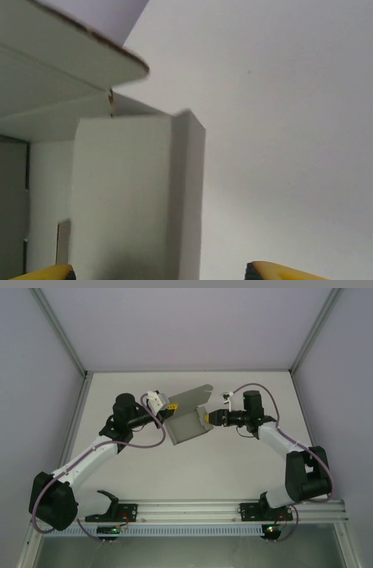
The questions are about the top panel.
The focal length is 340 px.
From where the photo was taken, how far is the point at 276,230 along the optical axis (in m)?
0.270

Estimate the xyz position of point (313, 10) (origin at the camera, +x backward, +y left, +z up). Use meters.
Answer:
(-0.341, -0.123, 0.126)

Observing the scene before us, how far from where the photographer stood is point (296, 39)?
341mm

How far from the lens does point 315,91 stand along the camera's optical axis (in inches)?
11.83

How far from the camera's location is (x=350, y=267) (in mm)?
223

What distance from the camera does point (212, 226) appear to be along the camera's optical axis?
31.8 centimetres

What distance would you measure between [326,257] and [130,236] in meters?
0.187

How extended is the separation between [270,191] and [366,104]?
9.8 cm

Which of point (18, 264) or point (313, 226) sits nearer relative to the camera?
point (18, 264)

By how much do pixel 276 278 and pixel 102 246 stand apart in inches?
2.04

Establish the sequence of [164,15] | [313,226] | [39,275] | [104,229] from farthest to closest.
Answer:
[164,15] > [313,226] > [104,229] > [39,275]

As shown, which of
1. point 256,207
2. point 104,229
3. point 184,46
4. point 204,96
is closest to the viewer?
point 104,229

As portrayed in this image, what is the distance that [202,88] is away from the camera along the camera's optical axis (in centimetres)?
42.0

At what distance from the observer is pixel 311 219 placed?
0.254 m

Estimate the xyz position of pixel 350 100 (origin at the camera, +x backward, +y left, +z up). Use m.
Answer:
(-0.273, -0.128, 0.031)

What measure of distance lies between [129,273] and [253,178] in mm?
227

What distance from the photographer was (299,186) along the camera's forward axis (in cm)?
27.2

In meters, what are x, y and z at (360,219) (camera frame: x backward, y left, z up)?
(-0.231, -0.116, -0.054)

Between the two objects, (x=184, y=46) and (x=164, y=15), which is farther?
(x=164, y=15)

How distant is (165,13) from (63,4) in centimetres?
20.6

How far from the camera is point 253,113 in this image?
0.342 metres

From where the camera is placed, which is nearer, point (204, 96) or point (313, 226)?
point (313, 226)

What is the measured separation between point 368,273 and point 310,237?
4.4 centimetres
